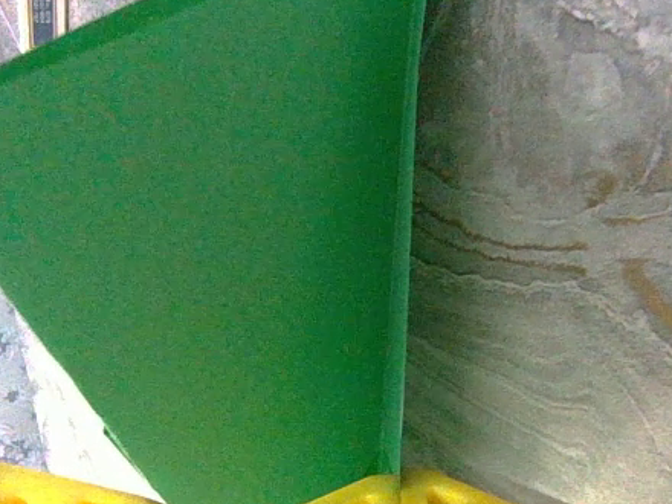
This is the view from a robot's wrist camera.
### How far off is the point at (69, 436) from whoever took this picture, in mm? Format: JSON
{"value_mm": 481}

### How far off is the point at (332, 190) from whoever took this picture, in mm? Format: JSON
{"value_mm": 90}

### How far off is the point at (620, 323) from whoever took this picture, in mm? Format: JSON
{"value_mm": 81}

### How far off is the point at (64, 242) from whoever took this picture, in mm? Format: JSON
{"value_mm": 76}

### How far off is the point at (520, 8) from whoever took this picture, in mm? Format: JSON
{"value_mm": 87}

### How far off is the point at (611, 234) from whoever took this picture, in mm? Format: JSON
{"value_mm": 80}

